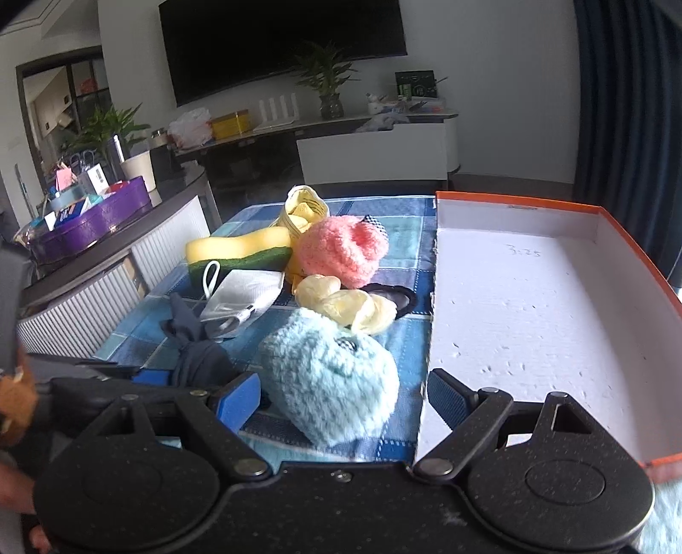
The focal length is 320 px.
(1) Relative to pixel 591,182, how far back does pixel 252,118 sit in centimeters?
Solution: 48.6 centimeters
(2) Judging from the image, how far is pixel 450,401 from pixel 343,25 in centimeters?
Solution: 163.3 centimeters
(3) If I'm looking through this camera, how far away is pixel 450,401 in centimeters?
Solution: 10.3 centimeters
